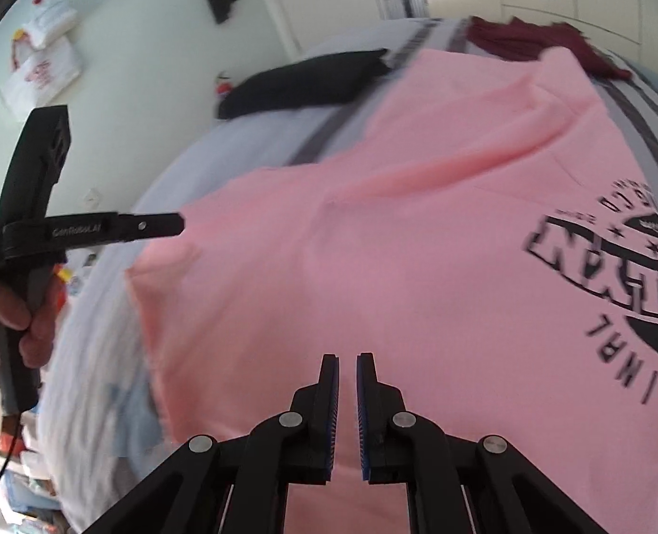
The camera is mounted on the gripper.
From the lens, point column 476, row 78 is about 285 mm away.
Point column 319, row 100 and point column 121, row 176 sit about 1556 mm from each other.
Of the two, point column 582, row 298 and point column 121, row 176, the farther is point column 121, row 176.
